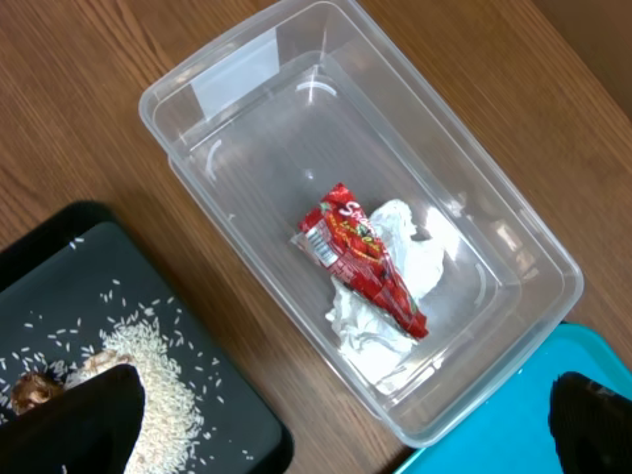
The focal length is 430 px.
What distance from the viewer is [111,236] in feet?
1.27

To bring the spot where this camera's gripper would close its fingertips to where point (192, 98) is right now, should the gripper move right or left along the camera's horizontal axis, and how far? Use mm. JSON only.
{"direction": "left", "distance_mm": 101}

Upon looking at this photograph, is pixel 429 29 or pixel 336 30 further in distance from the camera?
pixel 429 29

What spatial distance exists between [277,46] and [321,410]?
1.034ft

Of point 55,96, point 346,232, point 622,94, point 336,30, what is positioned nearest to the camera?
point 346,232

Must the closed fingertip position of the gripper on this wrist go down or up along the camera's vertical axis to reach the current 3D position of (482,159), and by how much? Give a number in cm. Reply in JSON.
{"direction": "up", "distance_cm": 9.4}

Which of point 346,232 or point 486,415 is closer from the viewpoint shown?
point 346,232

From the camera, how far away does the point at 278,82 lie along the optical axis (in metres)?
0.41

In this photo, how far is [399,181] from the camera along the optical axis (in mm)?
416

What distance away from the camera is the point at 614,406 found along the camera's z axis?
72 mm

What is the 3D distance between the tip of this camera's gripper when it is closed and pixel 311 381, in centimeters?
30.4

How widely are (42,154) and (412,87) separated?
0.33m

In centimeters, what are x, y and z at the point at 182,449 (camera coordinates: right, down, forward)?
(-11.1, 17.7, 36.3)

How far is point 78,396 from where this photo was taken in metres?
0.08

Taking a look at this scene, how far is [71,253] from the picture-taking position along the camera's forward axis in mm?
384

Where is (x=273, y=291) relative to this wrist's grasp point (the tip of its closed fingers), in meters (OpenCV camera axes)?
(-0.037, 0.005, 0.217)

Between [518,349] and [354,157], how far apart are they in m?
0.23

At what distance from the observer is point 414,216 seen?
41.2 cm

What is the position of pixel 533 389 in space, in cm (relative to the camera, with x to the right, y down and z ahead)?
(20.9, 14.6, 39.2)

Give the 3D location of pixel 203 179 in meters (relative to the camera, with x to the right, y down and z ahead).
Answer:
(-0.102, -0.052, 0.402)

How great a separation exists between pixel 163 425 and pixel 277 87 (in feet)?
1.04

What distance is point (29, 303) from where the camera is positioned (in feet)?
1.23

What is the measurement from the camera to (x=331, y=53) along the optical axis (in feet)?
1.35

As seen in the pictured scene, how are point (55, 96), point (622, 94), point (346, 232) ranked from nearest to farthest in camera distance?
point (346, 232), point (55, 96), point (622, 94)

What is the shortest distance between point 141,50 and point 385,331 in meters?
0.35

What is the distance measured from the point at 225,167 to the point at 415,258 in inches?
7.61
